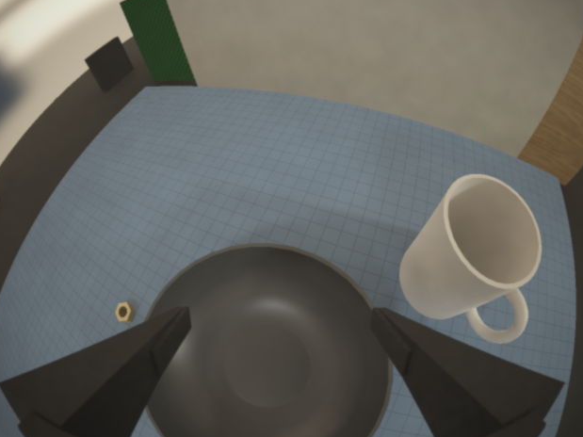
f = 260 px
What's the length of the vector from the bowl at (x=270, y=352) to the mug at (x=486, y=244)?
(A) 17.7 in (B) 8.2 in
B
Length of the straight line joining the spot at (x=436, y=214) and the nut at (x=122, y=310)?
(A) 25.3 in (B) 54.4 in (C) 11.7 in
C
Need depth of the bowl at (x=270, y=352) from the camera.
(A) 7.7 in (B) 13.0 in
A
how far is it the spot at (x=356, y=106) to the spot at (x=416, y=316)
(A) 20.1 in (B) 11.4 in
B
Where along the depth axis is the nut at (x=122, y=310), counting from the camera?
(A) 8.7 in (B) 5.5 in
A
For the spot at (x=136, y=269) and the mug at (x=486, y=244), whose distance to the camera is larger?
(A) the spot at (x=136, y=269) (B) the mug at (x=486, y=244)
A
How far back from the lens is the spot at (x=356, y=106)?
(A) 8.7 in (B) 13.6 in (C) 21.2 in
B
